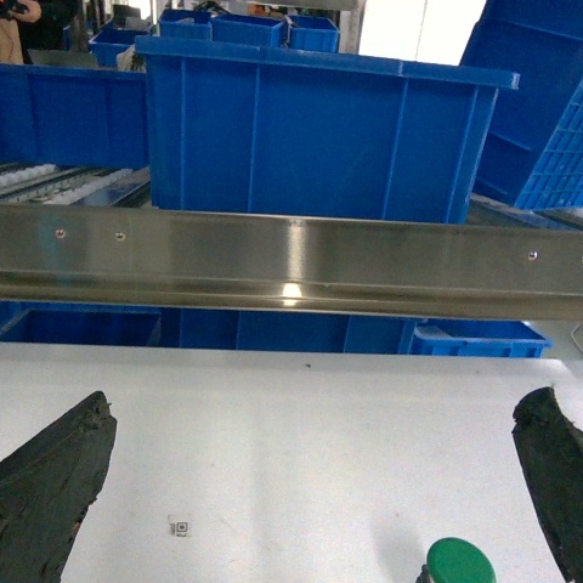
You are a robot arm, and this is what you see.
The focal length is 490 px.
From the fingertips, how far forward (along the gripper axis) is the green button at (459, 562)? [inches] 3.5 in
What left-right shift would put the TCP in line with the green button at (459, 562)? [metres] right 0.099 m
